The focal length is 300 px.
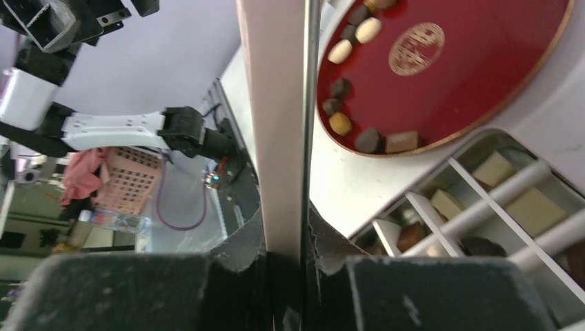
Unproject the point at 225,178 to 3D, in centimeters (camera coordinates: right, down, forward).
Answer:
(-14.0, 2.5, 64.0)

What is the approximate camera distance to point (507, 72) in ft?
0.92

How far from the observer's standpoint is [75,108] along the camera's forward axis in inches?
31.88

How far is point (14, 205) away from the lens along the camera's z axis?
5.22 m

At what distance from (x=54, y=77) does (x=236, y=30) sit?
19.84 inches

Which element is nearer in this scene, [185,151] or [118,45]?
[185,151]

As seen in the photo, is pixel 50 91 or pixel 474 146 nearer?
pixel 474 146

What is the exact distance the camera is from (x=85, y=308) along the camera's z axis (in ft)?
0.10

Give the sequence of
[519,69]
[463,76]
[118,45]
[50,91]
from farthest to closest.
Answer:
[118,45]
[50,91]
[463,76]
[519,69]

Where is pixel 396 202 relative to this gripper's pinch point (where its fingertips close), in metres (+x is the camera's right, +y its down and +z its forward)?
(0.100, 0.017, 0.129)

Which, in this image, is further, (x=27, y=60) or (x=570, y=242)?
(x=27, y=60)

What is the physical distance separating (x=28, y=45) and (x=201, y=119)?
283 millimetres

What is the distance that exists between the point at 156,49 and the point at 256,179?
1.643 ft

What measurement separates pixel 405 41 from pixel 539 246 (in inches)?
11.43

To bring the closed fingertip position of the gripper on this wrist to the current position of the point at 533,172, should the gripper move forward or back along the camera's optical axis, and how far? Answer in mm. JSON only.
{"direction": "forward", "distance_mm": 57}

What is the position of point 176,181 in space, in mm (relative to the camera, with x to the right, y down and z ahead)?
(-338, 43, 875)

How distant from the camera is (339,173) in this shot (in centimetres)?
41.0

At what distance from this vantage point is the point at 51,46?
27.5cm

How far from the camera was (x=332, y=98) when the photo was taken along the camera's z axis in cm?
45.1

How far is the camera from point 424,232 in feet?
0.90

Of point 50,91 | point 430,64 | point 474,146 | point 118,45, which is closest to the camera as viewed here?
point 474,146

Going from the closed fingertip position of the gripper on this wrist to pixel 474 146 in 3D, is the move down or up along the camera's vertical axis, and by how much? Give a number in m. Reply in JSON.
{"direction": "up", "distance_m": 0.033}

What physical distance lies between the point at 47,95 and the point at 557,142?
2.114 ft

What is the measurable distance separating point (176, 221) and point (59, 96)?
0.45 meters

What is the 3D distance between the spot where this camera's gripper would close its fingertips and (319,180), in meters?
0.29

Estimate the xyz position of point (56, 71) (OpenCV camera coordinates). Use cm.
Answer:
(-33.1, -13.5, 41.7)

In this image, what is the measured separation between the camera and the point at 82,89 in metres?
0.79
